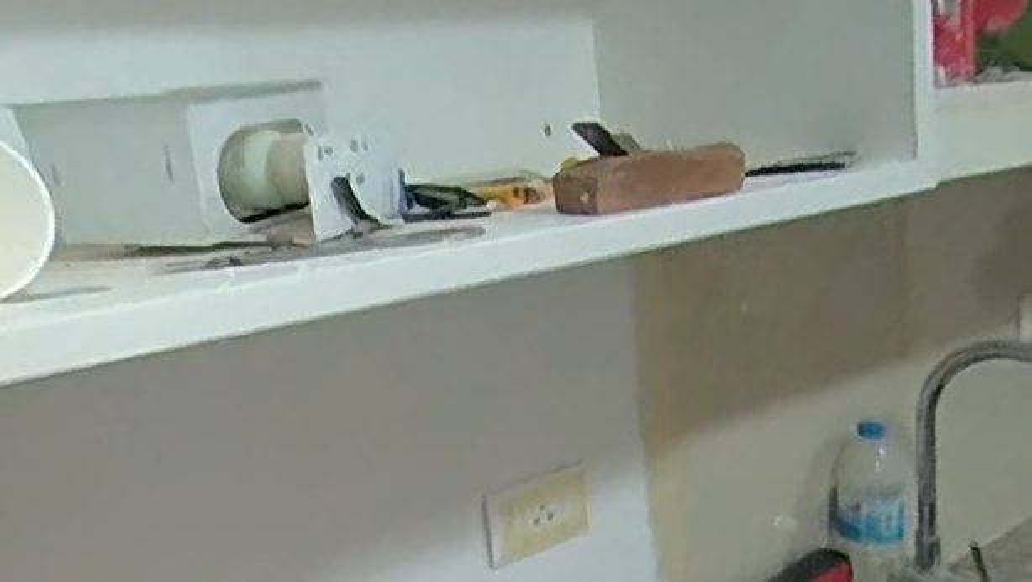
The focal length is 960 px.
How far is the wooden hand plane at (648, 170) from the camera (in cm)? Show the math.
Edges: (556, 172), (743, 183)
Physical size ≈ 10.9 cm
Size in the image = √((743 − 556)² + (183 − 172)²) = 187 px
Depth = focal length × physical size / size in the image = 960 × 10.9 / 187 = 56.0 cm
